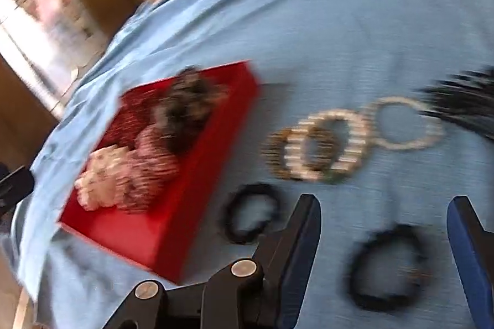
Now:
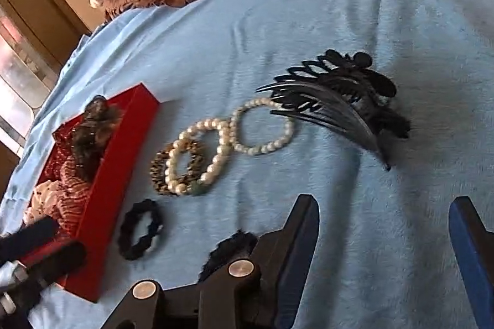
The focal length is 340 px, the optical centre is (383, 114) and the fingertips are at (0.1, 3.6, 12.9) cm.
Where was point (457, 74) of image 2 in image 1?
out of view
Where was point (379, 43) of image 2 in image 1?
out of view
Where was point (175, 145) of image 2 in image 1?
[297, 130]
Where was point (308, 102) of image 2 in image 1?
[469, 109]
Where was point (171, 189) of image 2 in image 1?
[296, 175]
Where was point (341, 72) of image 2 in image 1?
out of view
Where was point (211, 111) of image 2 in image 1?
[332, 101]
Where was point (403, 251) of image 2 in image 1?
out of view
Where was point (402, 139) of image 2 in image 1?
out of view
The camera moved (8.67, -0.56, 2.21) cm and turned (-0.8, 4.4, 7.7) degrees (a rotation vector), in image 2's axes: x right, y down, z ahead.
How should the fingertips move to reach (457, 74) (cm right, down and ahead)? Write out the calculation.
Match in image 1: out of view, so can't triangulate
Estimated depth: about 21.1 cm
Right of the camera = (x - centre x) * depth / focal length = (457 - 383) * 21.1 / 340 = 4.6 cm
Down from the camera = (y - centre y) * depth / focal length = (74 - 114) * 21.1 / 340 = -2.5 cm
From the fingertips = (right, down, depth) - fingertips = (4.6, -2.5, 21.1) - (0.1, 3.6, 12.9) = (4.5, -6.1, 8.2) cm
Between the fingers? no
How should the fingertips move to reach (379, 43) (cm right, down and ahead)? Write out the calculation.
Match in image 1: out of view, so can't triangulate
Estimated depth: about 25.6 cm
Right of the camera = (x - centre x) * depth / focal length = (379 - 383) * 25.6 / 340 = -0.3 cm
Down from the camera = (y - centre y) * depth / focal length = (43 - 114) * 25.6 / 340 = -5.3 cm
From the fingertips = (right, down, depth) - fingertips = (-0.3, -5.3, 25.6) - (0.1, 3.6, 12.9) = (-0.4, -8.9, 12.7) cm
Between the fingers? no
